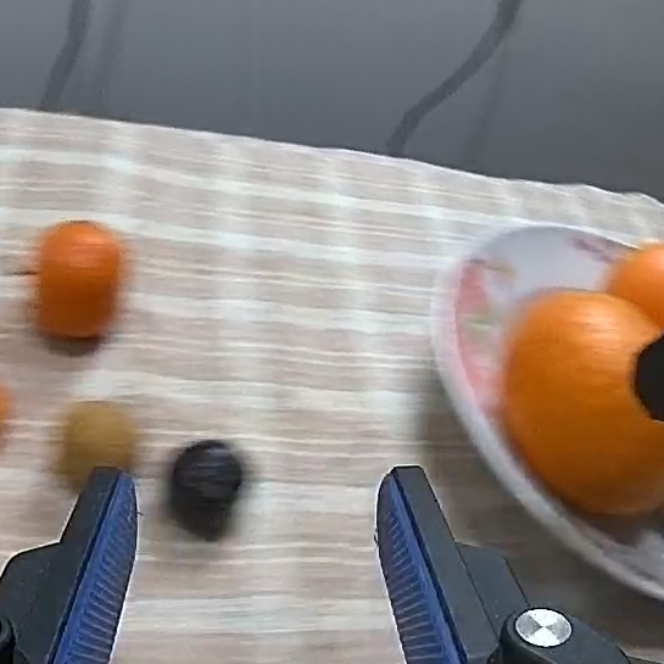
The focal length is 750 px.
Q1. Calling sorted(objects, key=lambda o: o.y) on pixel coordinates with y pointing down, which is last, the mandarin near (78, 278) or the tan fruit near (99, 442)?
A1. the tan fruit

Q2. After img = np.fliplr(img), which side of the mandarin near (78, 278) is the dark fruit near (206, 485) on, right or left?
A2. left

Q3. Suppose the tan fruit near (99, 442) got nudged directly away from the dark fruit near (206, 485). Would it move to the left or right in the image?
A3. left

